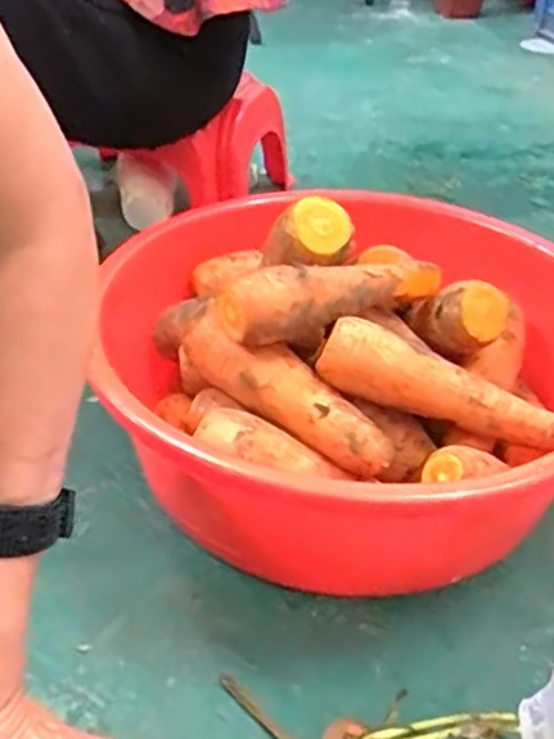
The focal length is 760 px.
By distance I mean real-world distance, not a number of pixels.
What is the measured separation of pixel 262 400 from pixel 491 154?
800 millimetres

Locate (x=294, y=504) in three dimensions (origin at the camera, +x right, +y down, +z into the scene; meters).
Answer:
(0.010, 0.072, 0.405)

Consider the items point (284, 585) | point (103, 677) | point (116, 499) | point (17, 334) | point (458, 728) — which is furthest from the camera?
point (116, 499)

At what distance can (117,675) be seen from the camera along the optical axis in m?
0.46

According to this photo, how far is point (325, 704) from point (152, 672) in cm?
10.5

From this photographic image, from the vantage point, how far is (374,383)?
46.7cm

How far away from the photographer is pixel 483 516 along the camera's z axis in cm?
42.1

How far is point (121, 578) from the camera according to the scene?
0.51m

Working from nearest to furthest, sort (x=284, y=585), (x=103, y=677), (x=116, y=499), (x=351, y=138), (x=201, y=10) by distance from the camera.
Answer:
(x=103, y=677) < (x=284, y=585) < (x=116, y=499) < (x=201, y=10) < (x=351, y=138)

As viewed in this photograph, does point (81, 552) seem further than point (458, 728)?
Yes

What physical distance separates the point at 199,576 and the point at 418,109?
995 mm

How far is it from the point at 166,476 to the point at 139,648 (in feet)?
0.35

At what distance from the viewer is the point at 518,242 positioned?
62.8cm

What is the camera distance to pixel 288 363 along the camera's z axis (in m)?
0.49

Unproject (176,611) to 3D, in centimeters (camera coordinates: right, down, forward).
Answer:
(-6.5, 15.7, 49.4)

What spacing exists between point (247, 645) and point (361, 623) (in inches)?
2.91

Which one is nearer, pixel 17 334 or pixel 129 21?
pixel 17 334

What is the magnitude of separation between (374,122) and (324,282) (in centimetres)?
84.8

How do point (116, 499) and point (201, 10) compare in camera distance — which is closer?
point (116, 499)

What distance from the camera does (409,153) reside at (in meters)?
1.12

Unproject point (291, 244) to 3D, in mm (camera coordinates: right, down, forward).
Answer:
(10, -83, 510)

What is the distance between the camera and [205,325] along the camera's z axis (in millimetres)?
507

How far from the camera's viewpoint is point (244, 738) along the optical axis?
42.7cm
